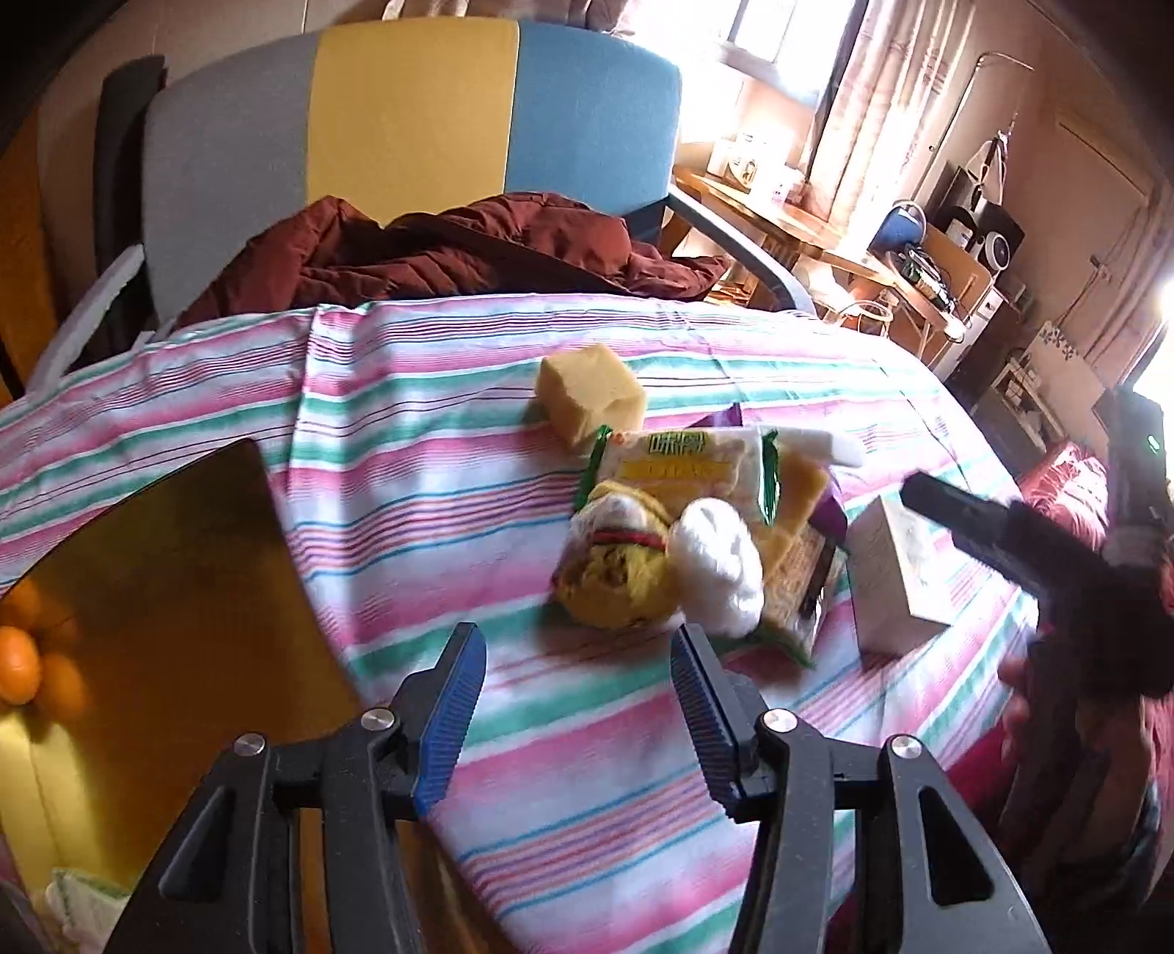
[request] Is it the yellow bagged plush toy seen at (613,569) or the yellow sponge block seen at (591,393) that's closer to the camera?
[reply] The yellow bagged plush toy
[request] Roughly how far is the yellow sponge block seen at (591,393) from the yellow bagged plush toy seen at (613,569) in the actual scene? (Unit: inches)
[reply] Roughly 4.9 inches
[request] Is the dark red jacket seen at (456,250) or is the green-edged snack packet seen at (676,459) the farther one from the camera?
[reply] The dark red jacket
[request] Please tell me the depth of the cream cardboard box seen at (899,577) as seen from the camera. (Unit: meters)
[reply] Roughly 0.223 meters
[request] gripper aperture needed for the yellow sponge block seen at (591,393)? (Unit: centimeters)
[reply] Roughly 6.6 centimeters
